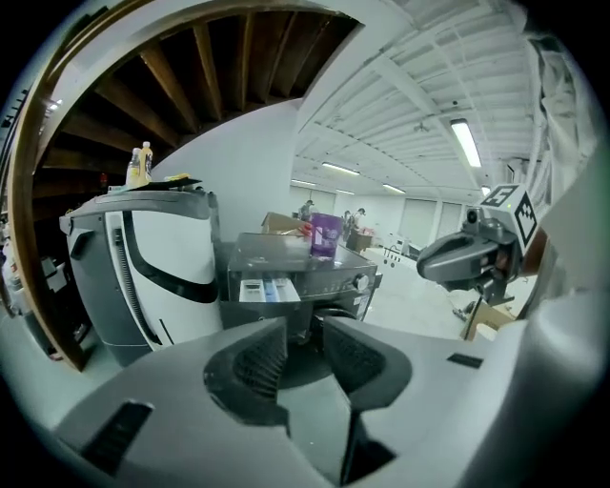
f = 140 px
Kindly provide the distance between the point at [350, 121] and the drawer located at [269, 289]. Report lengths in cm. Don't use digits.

two hundred ninety-one centimetres

